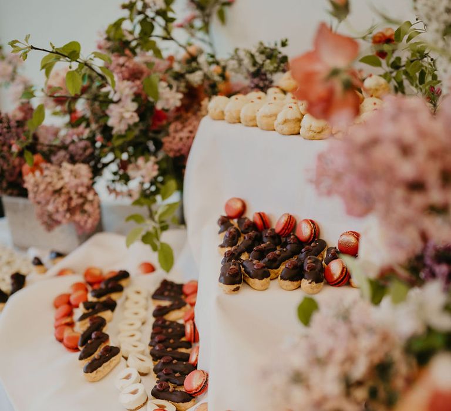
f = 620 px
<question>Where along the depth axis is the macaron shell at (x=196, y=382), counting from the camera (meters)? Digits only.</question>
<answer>0.948</answer>
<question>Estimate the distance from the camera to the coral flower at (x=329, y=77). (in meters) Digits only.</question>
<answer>0.632</answer>
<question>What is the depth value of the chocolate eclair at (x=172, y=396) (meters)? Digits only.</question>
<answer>0.953</answer>
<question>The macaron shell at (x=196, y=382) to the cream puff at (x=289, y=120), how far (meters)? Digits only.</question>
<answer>0.439</answer>
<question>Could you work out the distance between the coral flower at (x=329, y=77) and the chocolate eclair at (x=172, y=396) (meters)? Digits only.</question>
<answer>0.564</answer>
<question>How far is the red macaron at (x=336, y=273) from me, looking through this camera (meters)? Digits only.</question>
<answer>0.896</answer>
